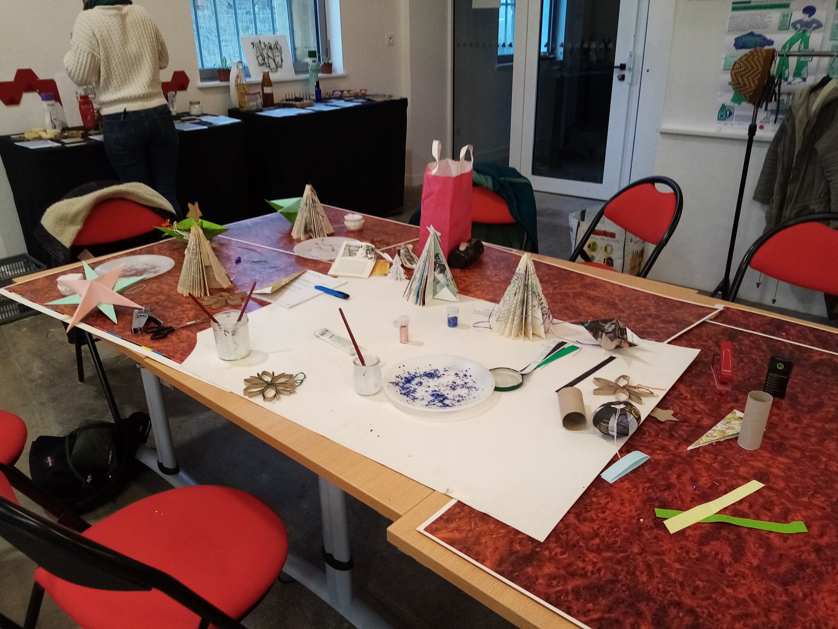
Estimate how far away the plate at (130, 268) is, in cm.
207.1
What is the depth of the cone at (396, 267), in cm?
190.1
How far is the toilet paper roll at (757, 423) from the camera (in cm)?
107.8
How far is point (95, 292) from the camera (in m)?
1.70
